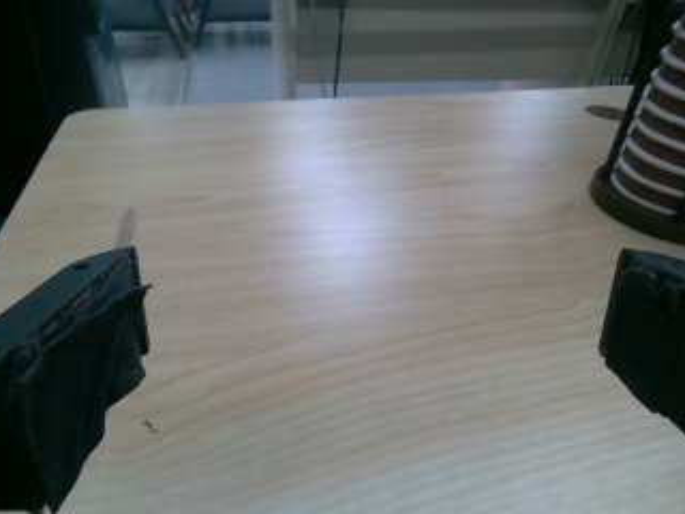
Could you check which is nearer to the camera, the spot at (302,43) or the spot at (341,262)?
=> spot at (341,262)
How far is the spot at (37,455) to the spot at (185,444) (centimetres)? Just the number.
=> 12.5
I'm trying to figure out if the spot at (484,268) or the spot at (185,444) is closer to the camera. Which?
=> spot at (185,444)
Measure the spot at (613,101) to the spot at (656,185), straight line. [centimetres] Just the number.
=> 28.8
